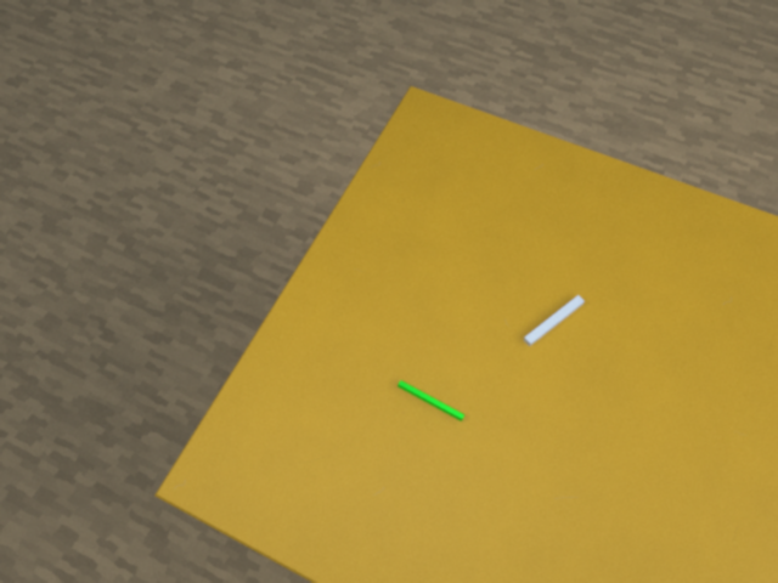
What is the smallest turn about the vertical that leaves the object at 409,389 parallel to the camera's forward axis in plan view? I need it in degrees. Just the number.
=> 56
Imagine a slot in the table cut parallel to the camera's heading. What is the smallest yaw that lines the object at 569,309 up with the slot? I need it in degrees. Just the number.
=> 56
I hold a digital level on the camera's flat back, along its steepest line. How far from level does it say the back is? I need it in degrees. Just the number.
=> 27
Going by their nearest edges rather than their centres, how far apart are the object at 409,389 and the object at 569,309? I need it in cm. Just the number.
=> 9.6
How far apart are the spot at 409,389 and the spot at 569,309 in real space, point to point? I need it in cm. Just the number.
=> 18.0
